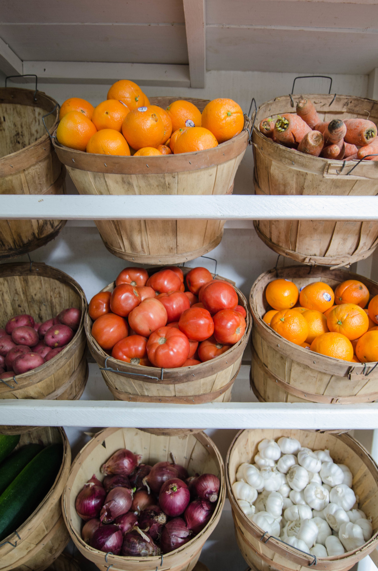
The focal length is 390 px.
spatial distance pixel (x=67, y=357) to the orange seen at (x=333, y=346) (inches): 19.5
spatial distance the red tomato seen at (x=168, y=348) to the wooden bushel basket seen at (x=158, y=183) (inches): 10.6
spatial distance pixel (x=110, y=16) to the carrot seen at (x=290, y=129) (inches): 15.9
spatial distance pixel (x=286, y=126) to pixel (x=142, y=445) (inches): 32.5
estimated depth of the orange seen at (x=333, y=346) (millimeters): 699
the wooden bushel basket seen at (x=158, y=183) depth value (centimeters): 59.8
